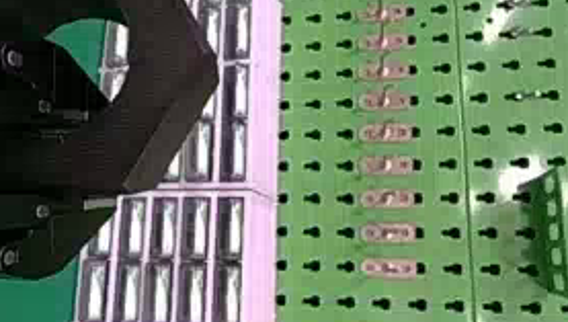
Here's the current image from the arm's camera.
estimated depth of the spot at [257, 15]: 0.592 meters
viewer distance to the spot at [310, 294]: 0.639 meters
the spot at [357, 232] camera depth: 0.644 meters
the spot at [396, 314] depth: 0.612 meters
